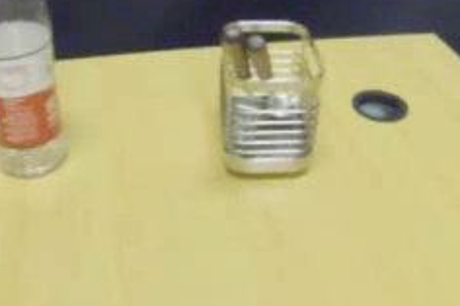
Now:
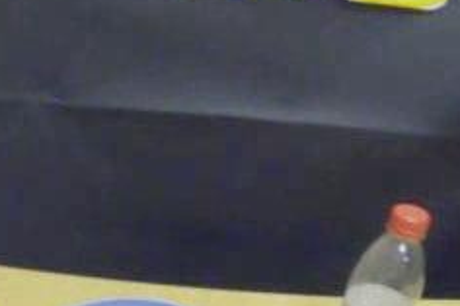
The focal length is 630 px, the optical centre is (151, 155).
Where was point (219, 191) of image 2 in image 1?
out of view
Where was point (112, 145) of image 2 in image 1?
out of view
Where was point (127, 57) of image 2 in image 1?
out of view
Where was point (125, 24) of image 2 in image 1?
out of view
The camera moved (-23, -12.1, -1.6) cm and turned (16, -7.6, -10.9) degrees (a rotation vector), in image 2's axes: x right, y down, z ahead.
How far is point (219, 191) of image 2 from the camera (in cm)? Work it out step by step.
In image 1: out of view, so can't triangulate
Depth by eye ≈ 80.4 cm
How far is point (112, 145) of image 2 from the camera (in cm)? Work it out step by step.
In image 1: out of view, so can't triangulate
Depth by eye ≈ 78.6 cm
